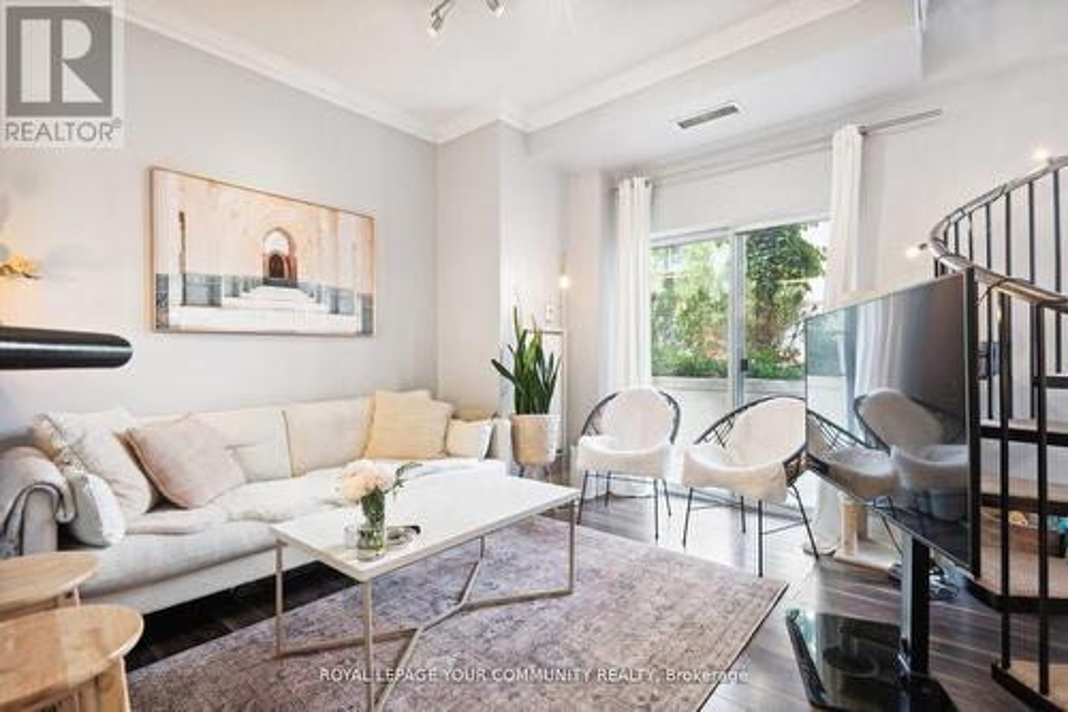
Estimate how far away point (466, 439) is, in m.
3.340
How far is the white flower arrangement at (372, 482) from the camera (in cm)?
173.5
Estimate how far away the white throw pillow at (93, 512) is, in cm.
184.7
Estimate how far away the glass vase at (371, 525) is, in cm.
174.5
